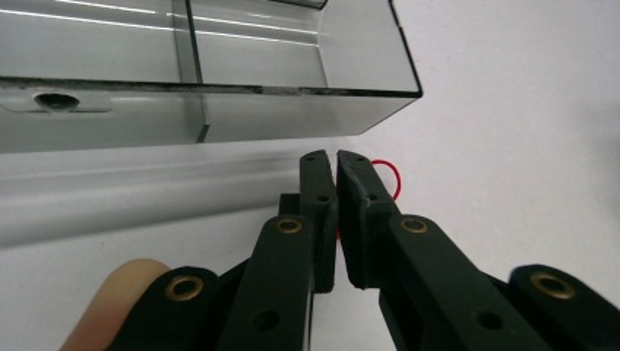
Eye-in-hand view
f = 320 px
So how far away from us is pixel (410, 280) in this picture? Answer: 2.4 inches.
I want to know how far pixel (293, 113) is from the camera. Answer: 3.4 inches.
Which has more distance from the camera: pixel (199, 165) or pixel (451, 106)? Answer: Pixel (451, 106).
Along the camera's optical axis, how much farther is pixel (449, 101) than pixel (34, 37)? Answer: 3.1 inches.
Find the real distance, not the image one, between pixel (373, 54) and pixel (199, 165). Answer: 2.8 inches.
depth from camera for pixel (373, 54) Answer: 4.4 inches.
